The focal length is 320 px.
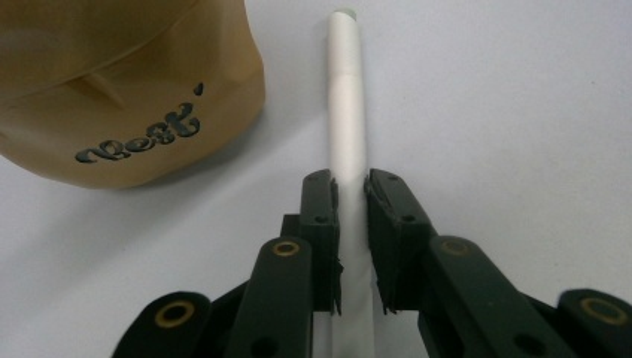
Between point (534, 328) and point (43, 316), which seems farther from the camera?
point (43, 316)

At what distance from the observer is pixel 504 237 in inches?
4.27

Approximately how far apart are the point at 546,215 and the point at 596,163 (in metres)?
0.028

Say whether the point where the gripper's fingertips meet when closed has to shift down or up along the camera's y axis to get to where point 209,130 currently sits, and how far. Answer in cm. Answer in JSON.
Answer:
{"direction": "up", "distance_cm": 2.2}

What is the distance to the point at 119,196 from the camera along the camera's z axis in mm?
117

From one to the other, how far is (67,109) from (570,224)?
147 millimetres

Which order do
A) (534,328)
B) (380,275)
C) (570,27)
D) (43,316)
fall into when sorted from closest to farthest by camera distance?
(534,328) → (380,275) → (43,316) → (570,27)

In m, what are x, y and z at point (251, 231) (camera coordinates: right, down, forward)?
(-0.023, 0.018, 0.112)

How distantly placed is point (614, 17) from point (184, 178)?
0.588 feet

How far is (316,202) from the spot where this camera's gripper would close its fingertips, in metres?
0.033

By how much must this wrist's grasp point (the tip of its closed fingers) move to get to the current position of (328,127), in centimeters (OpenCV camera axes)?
(-0.5, -2.6, 0.2)

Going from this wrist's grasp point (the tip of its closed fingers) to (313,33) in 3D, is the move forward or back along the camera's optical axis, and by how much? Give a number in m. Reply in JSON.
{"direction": "forward", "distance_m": 0.018}

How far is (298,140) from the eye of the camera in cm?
12.0

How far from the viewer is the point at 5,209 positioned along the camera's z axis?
0.386 feet

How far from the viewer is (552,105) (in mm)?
120

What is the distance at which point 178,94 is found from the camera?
79 millimetres

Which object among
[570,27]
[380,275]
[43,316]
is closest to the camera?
[380,275]

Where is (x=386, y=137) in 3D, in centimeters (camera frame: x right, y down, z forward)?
(2.6, -1.5, 11.9)

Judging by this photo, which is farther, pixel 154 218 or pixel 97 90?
pixel 154 218

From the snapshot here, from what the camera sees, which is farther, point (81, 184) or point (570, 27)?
point (570, 27)

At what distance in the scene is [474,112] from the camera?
0.120m

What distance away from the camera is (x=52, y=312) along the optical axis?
108 mm

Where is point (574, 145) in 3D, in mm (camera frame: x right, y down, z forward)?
(93, -12, 116)

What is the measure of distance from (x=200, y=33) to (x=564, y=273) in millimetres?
128

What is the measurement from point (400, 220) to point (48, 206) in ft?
0.410

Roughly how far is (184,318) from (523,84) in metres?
0.136

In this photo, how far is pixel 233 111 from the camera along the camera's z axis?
0.099 m
